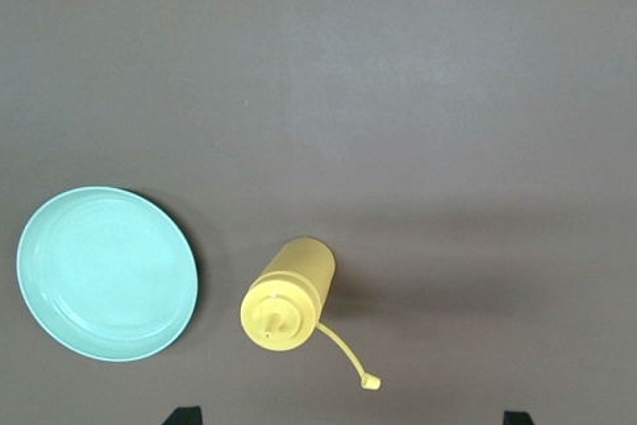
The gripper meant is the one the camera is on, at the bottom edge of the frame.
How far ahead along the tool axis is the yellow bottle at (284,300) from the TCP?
The yellow bottle at (284,300) is 0.242 m ahead.
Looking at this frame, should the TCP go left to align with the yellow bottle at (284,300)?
Yes
